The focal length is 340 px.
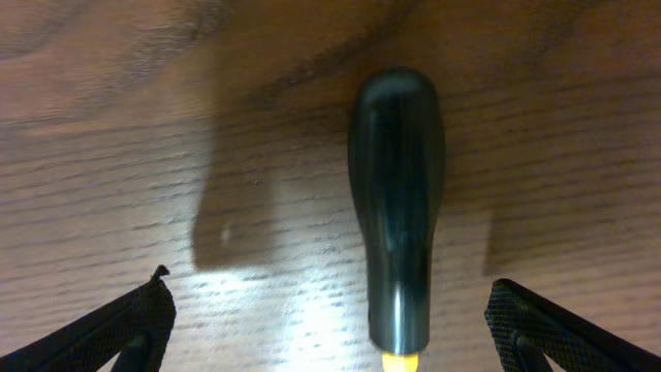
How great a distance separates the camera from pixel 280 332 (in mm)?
114

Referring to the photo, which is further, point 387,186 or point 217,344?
point 217,344

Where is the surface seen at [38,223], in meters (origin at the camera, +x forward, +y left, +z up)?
(0.107, 0.093, -0.013)

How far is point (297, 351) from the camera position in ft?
0.38

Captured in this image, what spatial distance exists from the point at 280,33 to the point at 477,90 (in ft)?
0.18

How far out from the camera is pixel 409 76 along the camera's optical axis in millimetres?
76

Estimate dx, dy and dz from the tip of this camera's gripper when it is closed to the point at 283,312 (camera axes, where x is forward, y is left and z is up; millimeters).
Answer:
(17, 14, -8)

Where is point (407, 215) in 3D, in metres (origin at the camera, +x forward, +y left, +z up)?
(0.079, -0.019, -0.007)

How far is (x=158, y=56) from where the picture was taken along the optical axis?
90 mm

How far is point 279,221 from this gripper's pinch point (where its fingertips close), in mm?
29

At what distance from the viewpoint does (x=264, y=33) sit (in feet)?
0.28

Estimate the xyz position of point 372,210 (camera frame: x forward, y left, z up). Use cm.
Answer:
(8.2, -1.1, -0.6)

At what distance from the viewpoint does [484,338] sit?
0.11m

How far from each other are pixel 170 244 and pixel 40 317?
0.06 m

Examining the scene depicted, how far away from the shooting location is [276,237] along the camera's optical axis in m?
0.10

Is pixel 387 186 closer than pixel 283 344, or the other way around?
pixel 387 186

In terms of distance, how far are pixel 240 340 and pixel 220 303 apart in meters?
0.02

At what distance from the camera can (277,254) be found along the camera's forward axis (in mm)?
105

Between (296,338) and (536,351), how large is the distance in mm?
72

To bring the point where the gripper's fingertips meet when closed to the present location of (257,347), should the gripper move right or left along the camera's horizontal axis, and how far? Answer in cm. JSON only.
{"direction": "left", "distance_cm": 2.4}

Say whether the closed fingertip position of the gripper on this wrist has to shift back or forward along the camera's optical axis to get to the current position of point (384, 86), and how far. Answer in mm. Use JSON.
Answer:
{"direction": "back", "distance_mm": 19}

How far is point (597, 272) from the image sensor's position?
0.10 meters

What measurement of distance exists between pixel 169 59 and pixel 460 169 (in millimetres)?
85

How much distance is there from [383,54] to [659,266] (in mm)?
103

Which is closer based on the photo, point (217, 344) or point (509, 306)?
point (509, 306)
